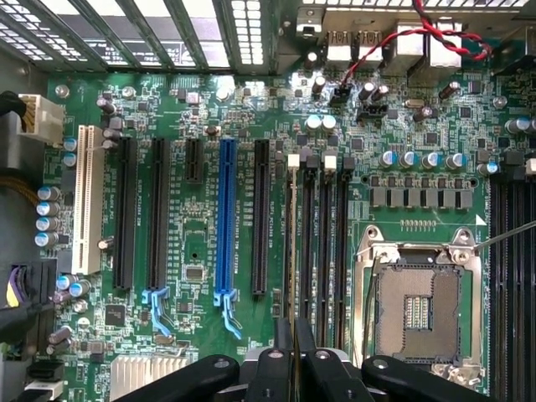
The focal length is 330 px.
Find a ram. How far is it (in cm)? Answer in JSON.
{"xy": [290, 250], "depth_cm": 19.8}
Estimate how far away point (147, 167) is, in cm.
20.3
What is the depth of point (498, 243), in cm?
19.8
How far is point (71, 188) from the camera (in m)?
0.20
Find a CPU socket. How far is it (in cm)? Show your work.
Location: (420, 306)
Edge pixels: (376, 311), (457, 314)
Span in pixels = √((457 - 376)² + (314 - 311)²) = 81 px
Real span ≈ 4.9 cm
Distance = focal length · real span / span in pixels = 330 · 4.9 / 81 = 20.0 cm
